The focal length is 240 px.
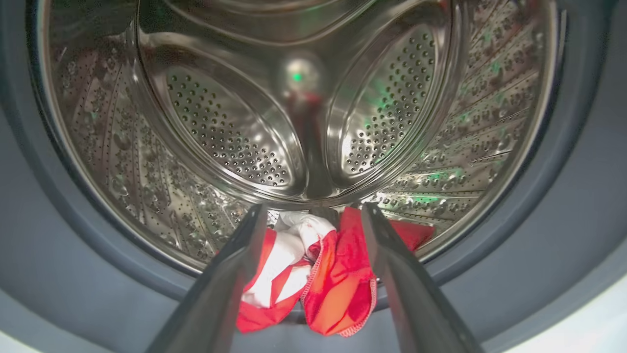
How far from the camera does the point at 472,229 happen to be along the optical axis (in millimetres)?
171

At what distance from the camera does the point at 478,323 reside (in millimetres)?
148

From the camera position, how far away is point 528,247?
0.440 feet

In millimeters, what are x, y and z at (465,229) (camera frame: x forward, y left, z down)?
(177, -113, 30)

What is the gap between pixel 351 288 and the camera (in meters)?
0.182

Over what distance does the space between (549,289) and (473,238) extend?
0.050m

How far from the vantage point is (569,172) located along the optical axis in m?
0.115

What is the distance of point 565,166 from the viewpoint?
11.7cm

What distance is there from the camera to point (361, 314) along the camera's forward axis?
0.177 m

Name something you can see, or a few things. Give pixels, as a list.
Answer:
- clothes (338, 274)
- drum (220, 132)

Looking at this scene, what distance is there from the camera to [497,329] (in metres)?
0.140

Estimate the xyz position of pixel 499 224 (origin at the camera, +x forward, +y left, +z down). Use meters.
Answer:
(0.152, -0.121, 0.022)
